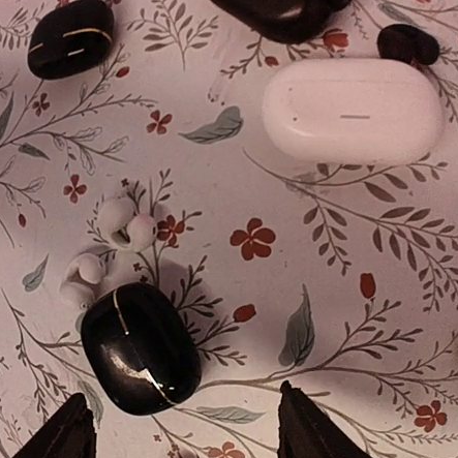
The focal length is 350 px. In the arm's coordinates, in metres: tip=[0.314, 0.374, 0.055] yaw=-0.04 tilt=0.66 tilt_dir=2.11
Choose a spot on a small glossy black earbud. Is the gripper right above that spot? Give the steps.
Small glossy black earbud: pixel (405, 43)
Going straight down, the gripper lands at: (230, 366)
Error right in the picture ≈ 0.082 m
Error up in the picture ≈ 0.122 m
Picture right, in the arm's axes = (cos(yaw), sin(yaw)) = (cos(-0.04), sin(-0.04)) = (0.999, -0.040)
Picture up, in the arm's axes = (-sin(yaw), cos(yaw)) = (0.040, 0.999)
Move = error right × picture right + error up × picture up = 0.082 × (0.999, -0.040) + 0.122 × (0.040, 0.999) = (0.087, 0.119) m
New position = tip + move = (0.314, 0.374) + (0.087, 0.119) = (0.401, 0.493) m
Length of the move = √(0.087² + 0.119²) = 0.147 m
Lined up (within 0.02 m)? 0.147 ≥ 0.02, so no
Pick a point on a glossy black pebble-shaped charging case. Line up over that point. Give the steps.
Glossy black pebble-shaped charging case: pixel (142, 354)
Going straight down, the gripper lands at: (230, 366)
Error right in the picture ≈ -0.026 m
Error up in the picture ≈ 0.010 m
Picture right, in the arm's axes = (cos(yaw), sin(yaw)) = (cos(-0.04), sin(-0.04)) = (0.999, -0.040)
Picture up, in the arm's axes = (-sin(yaw), cos(yaw)) = (0.040, 0.999)
Move = error right × picture right + error up × picture up = -0.026 × (0.999, -0.040) + 0.010 × (0.040, 0.999) = (-0.026, 0.011) m
New position = tip + move = (0.314, 0.374) + (-0.026, 0.011) = (0.288, 0.385) m
Length of the move = √((-0.026)² + 0.011²) = 0.028 m
Already lined up (within 0.02 m)? 0.028 ≥ 0.02, so no
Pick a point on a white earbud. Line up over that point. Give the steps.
White earbud: pixel (87, 267)
Going straight down, the gripper lands at: (230, 366)
Error right in the picture ≈ -0.062 m
Error up in the picture ≈ 0.043 m
Picture right, in the arm's axes = (cos(yaw), sin(yaw)) = (cos(-0.04), sin(-0.04)) = (0.999, -0.040)
Picture up, in the arm's axes = (-sin(yaw), cos(yaw)) = (0.040, 0.999)
Move = error right × picture right + error up × picture up = -0.062 × (0.999, -0.040) + 0.043 × (0.040, 0.999) = (-0.060, 0.045) m
New position = tip + move = (0.314, 0.374) + (-0.060, 0.045) = (0.254, 0.419) m
Length of the move = √((-0.060)² + 0.045²) = 0.075 m
Already lined up (within 0.02 m)? 0.075 ≥ 0.02, so no
